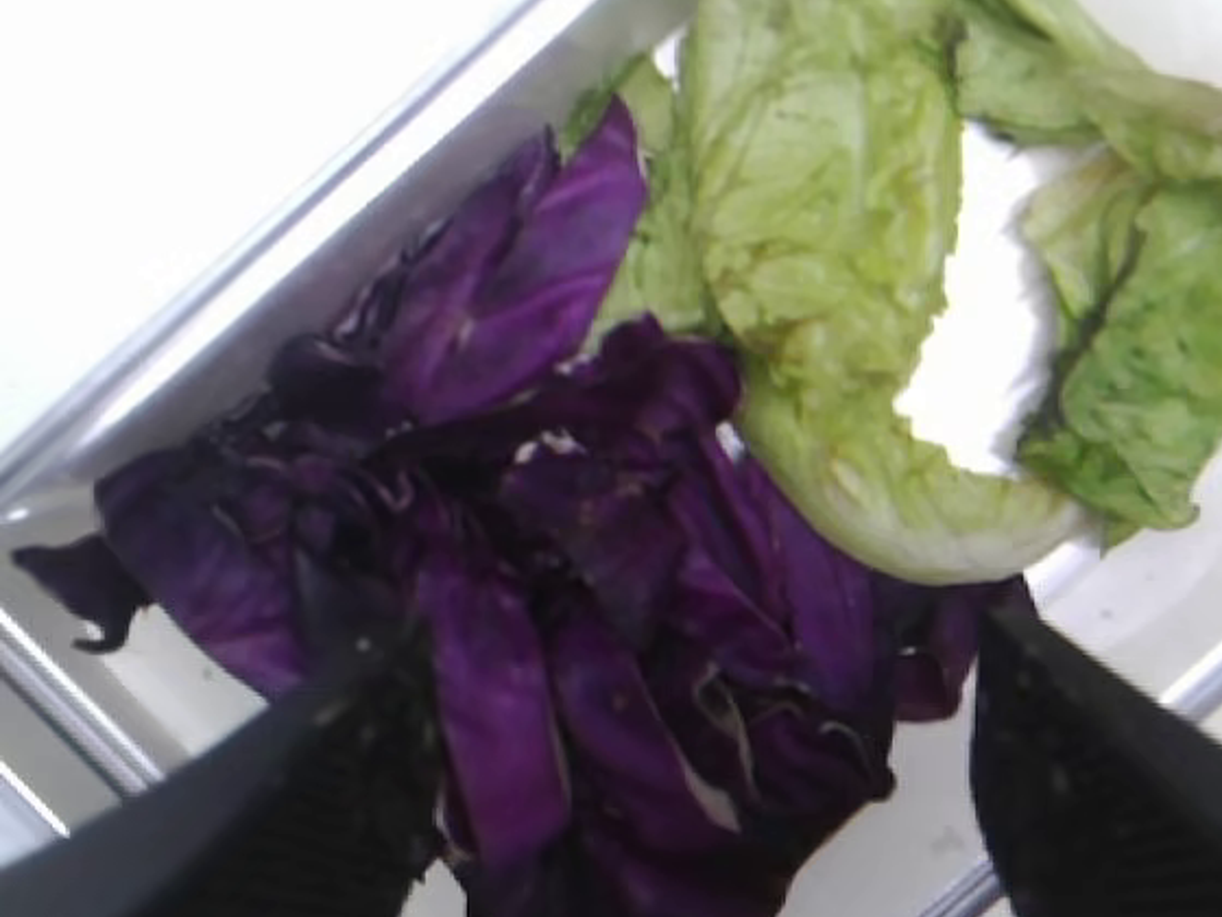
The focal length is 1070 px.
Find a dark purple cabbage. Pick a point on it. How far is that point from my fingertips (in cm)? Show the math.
Where the fingertips would meet: at (709, 689), depth ≈ 12.1 cm
Dark purple cabbage: at (677, 680), depth ≈ 18.2 cm
Ahead = object depth - fingertip depth = 18.2 - 12.1 = 6.1 cm
Right of the fingertips ≈ -0.5 cm
Down from the fingertips ≈ 1.2 cm
Total distance = √(ahead² + right² + down²) = √(6.1² + (-0.5)² + 1.2²) = 6.2 cm
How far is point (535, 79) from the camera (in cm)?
16.3
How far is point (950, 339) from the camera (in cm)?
19.1
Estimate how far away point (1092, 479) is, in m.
0.182
